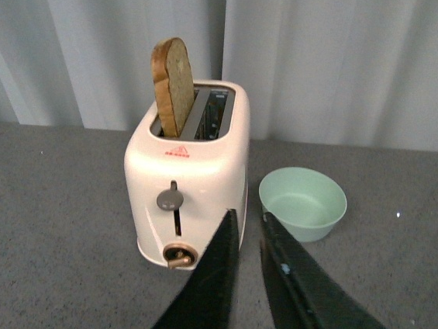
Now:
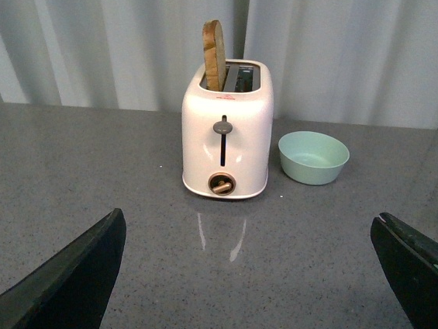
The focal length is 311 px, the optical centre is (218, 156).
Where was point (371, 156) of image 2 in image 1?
[375, 193]
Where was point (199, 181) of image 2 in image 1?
[153, 249]
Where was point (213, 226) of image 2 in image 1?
hidden
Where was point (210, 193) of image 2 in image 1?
[167, 264]
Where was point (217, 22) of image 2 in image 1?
[174, 41]
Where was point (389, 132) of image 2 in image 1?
[396, 157]
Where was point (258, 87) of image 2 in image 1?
[227, 129]
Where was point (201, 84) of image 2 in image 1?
[152, 128]
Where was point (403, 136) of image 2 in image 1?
[413, 162]
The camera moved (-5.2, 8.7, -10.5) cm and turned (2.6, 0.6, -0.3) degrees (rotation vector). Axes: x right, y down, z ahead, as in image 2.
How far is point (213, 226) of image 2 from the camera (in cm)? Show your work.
Match in image 1: hidden, so can't triangulate
Depth ~ 43.2 cm
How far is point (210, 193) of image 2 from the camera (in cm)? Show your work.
Match in image 1: (167, 264)
Lens distortion: small
Without the rotation = (167, 264) rotated by (-2.6, -0.6, 0.3) degrees = (162, 280)
Disparity in y = 280 - 193 = 87 px
Pixels from centre = 280 - 156 = 124 px
Depth = (focal length * move down - pixels from centre * move ahead) / disparity = (311 * 8.7 - 124 * (-10.5)) / 87 = (2705.7 - (-1302)) / 87 = 4007.7 / 87 = 46.1 cm
